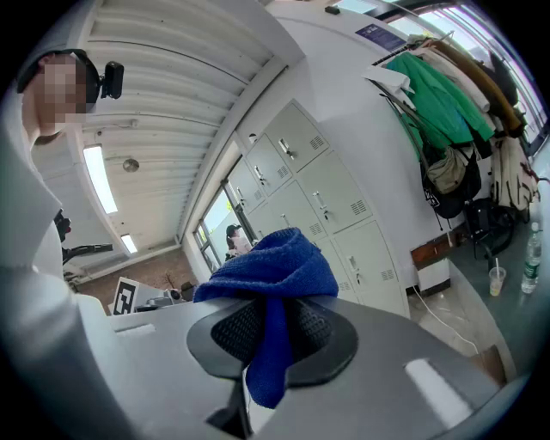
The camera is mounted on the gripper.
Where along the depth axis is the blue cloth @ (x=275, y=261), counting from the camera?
87 mm
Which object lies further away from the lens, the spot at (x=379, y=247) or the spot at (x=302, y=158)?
The spot at (x=302, y=158)
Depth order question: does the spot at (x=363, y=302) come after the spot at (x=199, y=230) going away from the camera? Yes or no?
No
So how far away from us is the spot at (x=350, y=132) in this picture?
894 mm
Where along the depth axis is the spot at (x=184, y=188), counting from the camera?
2396 mm
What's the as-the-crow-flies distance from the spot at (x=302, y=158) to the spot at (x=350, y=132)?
609 mm
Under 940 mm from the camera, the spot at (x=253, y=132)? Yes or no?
No
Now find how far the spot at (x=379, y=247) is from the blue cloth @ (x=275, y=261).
798 mm
